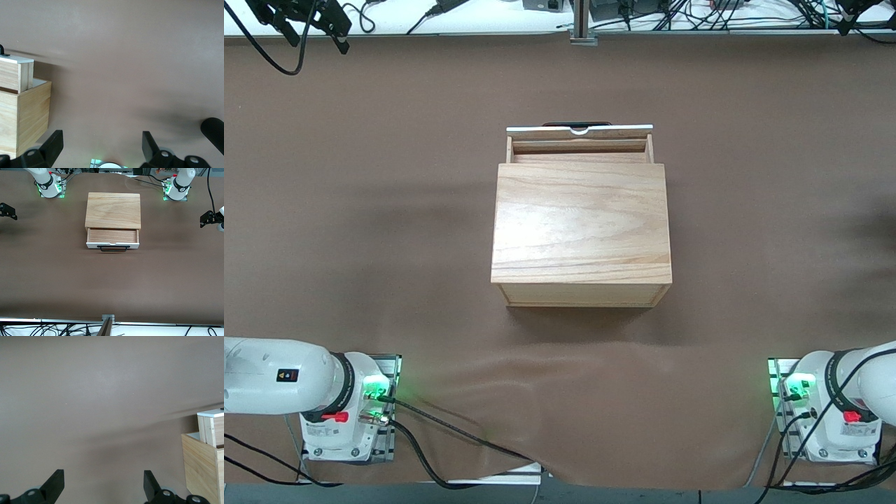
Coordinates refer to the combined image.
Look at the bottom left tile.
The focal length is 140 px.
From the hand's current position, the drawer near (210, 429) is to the right.
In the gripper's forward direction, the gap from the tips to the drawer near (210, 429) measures 27.3 centimeters.
